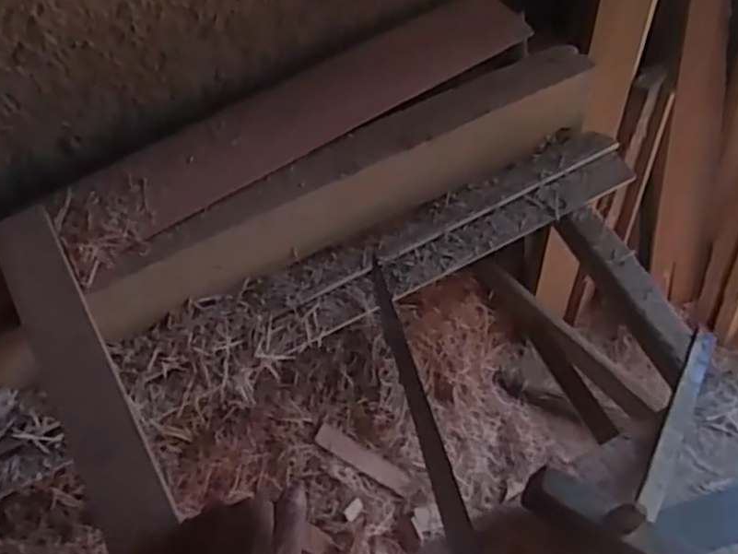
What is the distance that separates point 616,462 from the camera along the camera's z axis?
64.0cm

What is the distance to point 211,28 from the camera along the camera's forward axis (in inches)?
31.17

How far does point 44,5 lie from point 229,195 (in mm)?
269

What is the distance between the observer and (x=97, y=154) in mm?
840

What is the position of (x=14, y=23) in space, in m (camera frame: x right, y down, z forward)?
(-0.356, -0.254, 0.661)

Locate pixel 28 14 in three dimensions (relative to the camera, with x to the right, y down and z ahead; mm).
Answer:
(-342, -264, 662)

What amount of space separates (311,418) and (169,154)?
0.54m

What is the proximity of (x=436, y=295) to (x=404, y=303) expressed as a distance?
0.07 metres

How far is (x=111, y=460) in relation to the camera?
593mm

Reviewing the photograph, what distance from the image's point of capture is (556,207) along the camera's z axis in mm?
908

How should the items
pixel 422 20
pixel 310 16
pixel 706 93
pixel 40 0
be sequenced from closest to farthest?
pixel 40 0 < pixel 310 16 < pixel 422 20 < pixel 706 93

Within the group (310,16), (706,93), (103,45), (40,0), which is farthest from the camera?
(706,93)

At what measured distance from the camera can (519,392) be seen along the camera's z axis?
4.551 ft

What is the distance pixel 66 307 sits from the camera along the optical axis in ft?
2.15

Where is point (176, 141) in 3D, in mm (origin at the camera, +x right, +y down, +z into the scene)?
(-230, -162, 804)

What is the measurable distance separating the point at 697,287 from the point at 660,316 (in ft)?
2.09

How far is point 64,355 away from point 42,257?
0.12 m

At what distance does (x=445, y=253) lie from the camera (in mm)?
875

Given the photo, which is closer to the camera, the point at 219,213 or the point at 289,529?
the point at 289,529

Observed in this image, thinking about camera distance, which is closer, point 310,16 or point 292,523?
point 292,523

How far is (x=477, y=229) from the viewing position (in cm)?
88.9

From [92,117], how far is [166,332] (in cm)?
27.0

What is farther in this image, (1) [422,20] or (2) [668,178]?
(2) [668,178]
